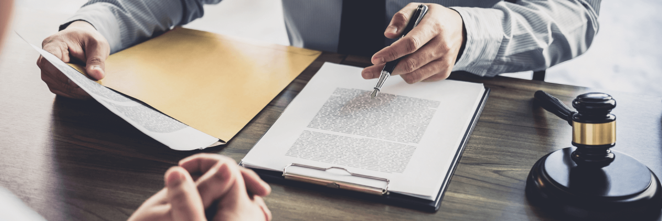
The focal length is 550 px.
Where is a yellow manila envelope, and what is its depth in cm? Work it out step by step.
Location: (204, 77)
Opposite edges: (71, 65), (298, 75)
Apparent size = sqrt((298 - 71)^2 + (75 - 65)^2) = 227 px
Real size: about 31.6 cm
Distance = focal length * real size / apparent size = 550 * 31.6 / 227 = 76.6 cm
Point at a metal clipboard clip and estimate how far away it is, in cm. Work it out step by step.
Location: (337, 183)
Opposite edges: (282, 171), (387, 188)
Apparent size = sqrt((387 - 282)^2 + (188 - 171)^2) = 106 px
Real size: about 10.3 cm
Distance = focal length * real size / apparent size = 550 * 10.3 / 106 = 53.4 cm
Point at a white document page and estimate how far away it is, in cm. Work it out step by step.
Location: (370, 131)
Opposite edges: (254, 147), (468, 125)
Apparent size = sqrt((468 - 254)^2 + (147 - 125)^2) = 215 px
Real size: about 24.4 cm
Distance = focal length * real size / apparent size = 550 * 24.4 / 215 = 62.4 cm
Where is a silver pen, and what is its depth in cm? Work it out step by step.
Location: (394, 62)
Opposite edges: (372, 98), (423, 5)
Apparent size = sqrt((423 - 372)^2 + (98 - 5)^2) = 106 px
Real size: about 13.4 cm
Distance = focal length * real size / apparent size = 550 * 13.4 / 106 = 69.5 cm
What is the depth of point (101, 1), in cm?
91.5
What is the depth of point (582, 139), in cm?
50.2
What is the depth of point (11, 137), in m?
0.631
